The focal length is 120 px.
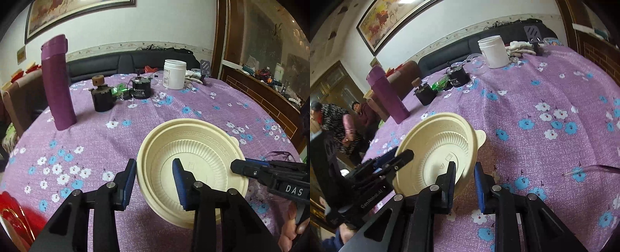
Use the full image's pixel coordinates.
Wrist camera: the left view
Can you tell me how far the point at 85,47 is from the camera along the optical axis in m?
1.10

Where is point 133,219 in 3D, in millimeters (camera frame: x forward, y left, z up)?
(115, 26, -109)

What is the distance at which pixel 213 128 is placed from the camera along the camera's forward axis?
0.539ft

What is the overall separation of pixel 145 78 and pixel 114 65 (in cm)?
108.4

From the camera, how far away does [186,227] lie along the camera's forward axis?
0.08 meters

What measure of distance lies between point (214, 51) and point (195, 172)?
1712mm

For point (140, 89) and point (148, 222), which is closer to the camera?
point (148, 222)

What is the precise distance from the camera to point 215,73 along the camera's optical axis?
135.7 centimetres

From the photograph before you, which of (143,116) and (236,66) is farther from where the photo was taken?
(236,66)

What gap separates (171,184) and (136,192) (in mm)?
49

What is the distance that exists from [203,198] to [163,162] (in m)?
0.10

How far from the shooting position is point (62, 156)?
0.572 ft

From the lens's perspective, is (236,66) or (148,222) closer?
(148,222)

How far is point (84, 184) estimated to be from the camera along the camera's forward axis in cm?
14.2

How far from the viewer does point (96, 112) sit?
11.34 inches

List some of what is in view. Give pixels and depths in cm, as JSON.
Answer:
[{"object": "purple flask", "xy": [57, 83], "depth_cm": 17.4}]

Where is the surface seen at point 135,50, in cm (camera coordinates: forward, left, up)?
(128.7, 24.7, 105.2)

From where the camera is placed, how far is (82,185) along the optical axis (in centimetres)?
14.1
